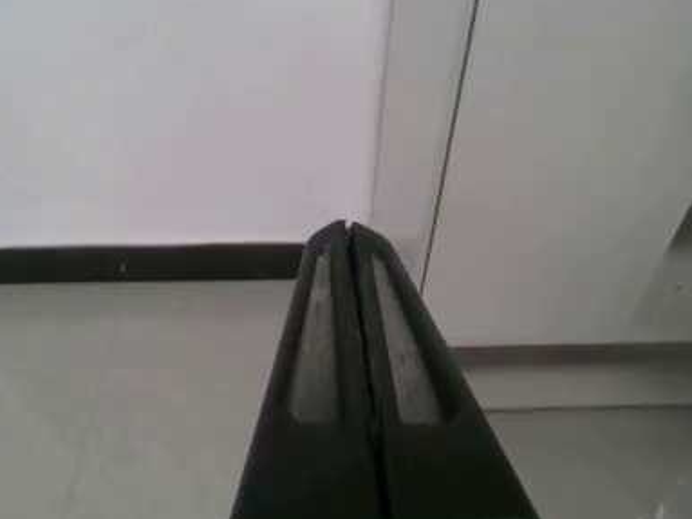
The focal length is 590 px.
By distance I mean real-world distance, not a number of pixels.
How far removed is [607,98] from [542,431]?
0.425 m

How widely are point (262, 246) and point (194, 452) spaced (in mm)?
304

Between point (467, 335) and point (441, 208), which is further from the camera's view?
point (467, 335)

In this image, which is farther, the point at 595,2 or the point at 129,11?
the point at 129,11

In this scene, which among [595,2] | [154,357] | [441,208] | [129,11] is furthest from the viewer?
[154,357]

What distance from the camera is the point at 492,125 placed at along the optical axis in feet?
1.587

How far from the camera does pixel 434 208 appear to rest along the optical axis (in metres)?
0.532

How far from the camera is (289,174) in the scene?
0.786 meters

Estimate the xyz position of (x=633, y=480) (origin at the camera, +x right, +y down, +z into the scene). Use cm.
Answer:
(33.0, 25.6, 70.2)

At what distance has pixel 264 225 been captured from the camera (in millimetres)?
829

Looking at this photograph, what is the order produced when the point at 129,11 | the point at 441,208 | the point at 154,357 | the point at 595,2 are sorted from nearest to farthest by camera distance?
1. the point at 595,2
2. the point at 441,208
3. the point at 129,11
4. the point at 154,357

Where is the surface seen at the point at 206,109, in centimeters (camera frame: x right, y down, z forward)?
(-17.4, -18.5, 71.9)

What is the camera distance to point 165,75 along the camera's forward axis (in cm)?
68.7

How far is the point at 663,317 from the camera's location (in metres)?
0.704

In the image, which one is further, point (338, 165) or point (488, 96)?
point (338, 165)

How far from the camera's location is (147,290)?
84.7cm

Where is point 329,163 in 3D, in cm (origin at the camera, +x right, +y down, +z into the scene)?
(-2.5, -12.7, 78.4)

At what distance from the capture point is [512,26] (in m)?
0.436

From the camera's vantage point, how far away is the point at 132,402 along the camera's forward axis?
71.2cm

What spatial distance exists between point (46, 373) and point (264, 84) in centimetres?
46.2

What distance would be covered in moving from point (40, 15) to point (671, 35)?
61.6 centimetres

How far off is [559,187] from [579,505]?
373mm

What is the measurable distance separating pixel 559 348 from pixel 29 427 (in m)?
0.675
